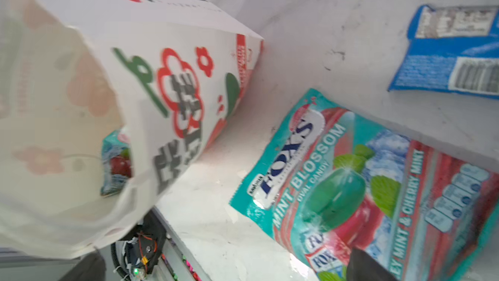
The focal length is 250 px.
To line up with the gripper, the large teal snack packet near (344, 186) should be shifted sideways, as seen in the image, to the left.
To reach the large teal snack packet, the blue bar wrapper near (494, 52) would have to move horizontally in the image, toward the left.
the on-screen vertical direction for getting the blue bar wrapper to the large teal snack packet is down
